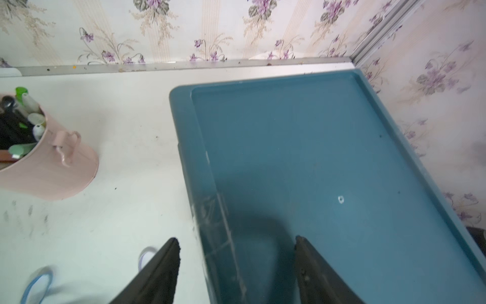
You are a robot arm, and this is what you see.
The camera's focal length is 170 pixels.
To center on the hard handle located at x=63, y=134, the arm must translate left.
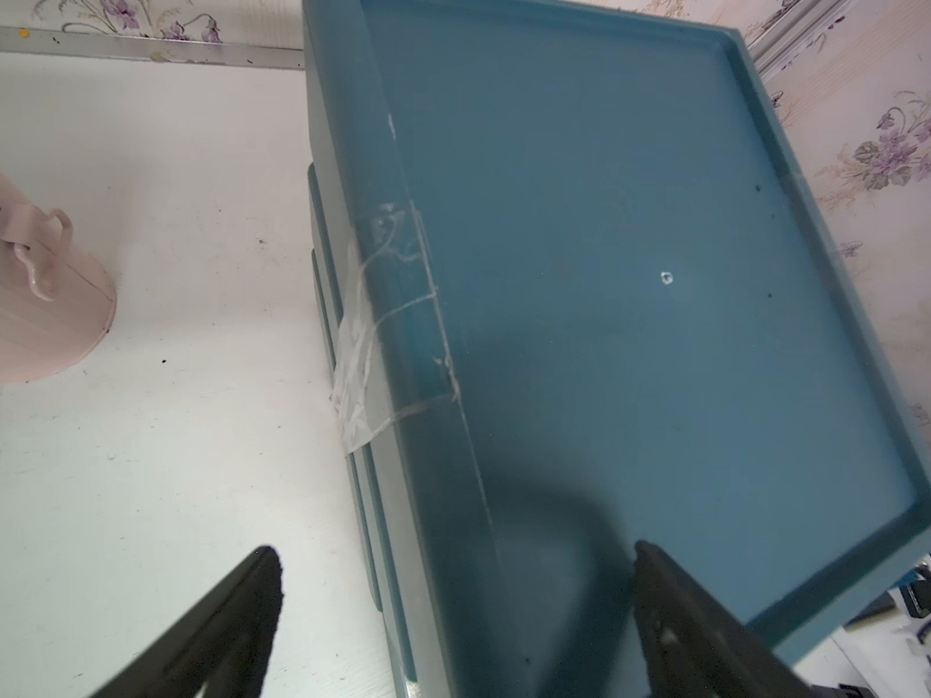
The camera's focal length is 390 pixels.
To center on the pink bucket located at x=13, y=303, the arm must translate left.
